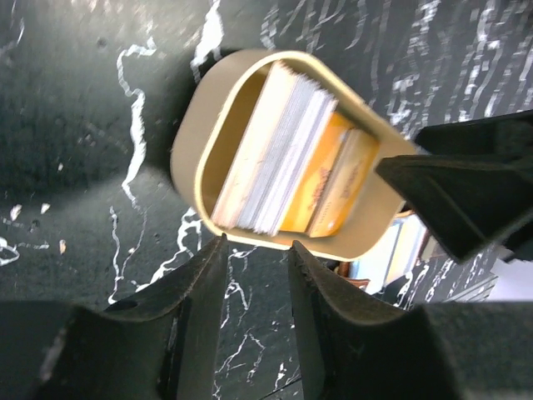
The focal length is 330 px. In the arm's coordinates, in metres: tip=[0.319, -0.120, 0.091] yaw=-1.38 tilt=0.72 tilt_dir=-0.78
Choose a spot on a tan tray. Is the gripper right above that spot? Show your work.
Tan tray: pixel (215, 120)
Where the gripper would land: (227, 219)
Offset right in the picture ~ -0.002 m
Offset up in the picture ~ 0.051 m
Picture right, in the arm's axes = (cos(yaw), sin(yaw)) = (cos(-1.38), sin(-1.38)) = (0.190, -0.982)
Picture up, in the arm's axes = (-sin(yaw), cos(yaw)) = (0.982, 0.190)
Move = offset right * picture right + offset up * picture up = -0.002 * (0.190, -0.982) + 0.051 * (0.982, 0.190) = (0.050, 0.012) m
Goal = tip + move = (0.319, -0.120) + (0.050, 0.012) = (0.369, -0.108) m
Length of the move = sqrt(0.050**2 + 0.012**2) = 0.051 m
Lined up (within 0.02 m)? 0.051 >= 0.02, so no
